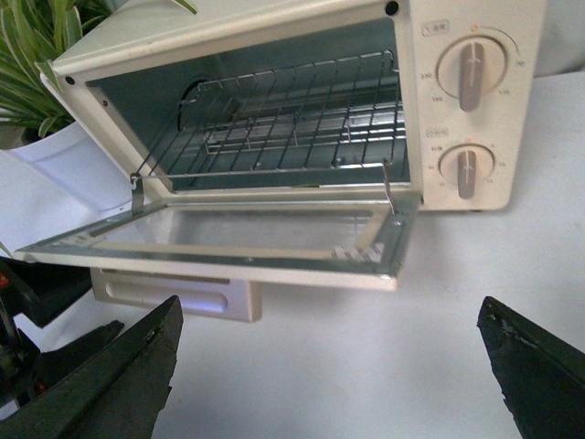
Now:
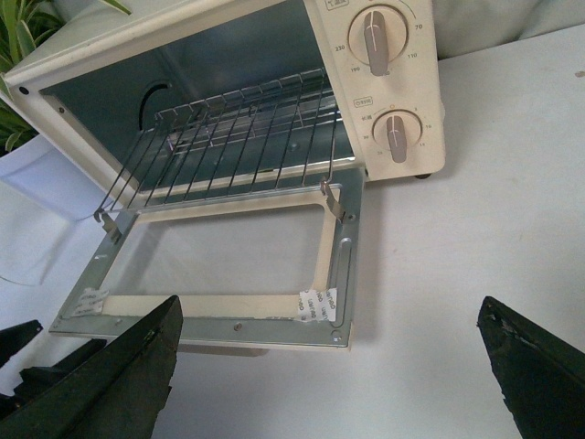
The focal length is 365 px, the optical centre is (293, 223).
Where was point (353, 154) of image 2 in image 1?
[409, 180]
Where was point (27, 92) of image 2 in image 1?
[73, 82]
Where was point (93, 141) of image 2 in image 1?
[133, 137]
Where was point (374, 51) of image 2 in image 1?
[469, 86]
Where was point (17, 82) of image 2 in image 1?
[66, 73]
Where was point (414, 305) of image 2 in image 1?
[466, 350]
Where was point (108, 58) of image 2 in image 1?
[167, 58]
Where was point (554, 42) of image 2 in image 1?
out of view
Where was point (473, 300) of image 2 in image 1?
hidden
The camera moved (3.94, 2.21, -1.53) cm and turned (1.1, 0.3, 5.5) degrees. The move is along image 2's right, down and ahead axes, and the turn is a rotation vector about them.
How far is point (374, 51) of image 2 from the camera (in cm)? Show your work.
Match in image 1: (469, 86)
Lens distortion: small
With the camera's turn undone = (469, 86) rotated by (-1.1, -0.3, -5.5) degrees = (452, 78)
Disparity in x = 452 − 374 = 78 px
Pixels from centre = 452 − 293 = 159 px
Depth = (focal length × move right − pixels from centre × move ahead) / disparity = (365 × 3.94 − 159 × (-1.53)) / 78 = (1438.1 − (-243.27)) / 78 = 1681.37 / 78 = 21.6 cm
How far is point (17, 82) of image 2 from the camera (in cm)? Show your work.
Match in image 1: (66, 73)
Lens distortion: small
With the camera's turn undone = (66, 73) rotated by (-1.1, -0.3, -5.5) degrees = (52, 103)
Disparity in x = 52 − 17 = 35 px
Pixels from centre = 52 − 293 = -241 px
Depth = (focal length × move right − pixels from centre × move ahead) / disparity = (365 × 3.94 − (-241) × (-1.53)) / 35 = (1438.1 − 368.73) / 35 = 1069.37 / 35 = 30.6 cm
